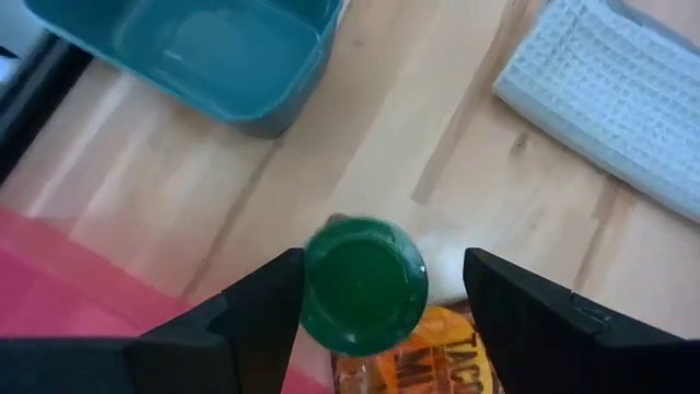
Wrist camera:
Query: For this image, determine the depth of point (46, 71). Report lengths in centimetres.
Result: 21.7 cm
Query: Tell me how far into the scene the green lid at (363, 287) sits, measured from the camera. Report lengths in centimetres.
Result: 11.0 cm
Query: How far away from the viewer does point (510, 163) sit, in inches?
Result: 9.1 in
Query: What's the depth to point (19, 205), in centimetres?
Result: 22.1 cm
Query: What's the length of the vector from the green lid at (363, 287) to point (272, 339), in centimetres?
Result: 3.9 cm
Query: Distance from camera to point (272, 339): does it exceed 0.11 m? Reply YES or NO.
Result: NO
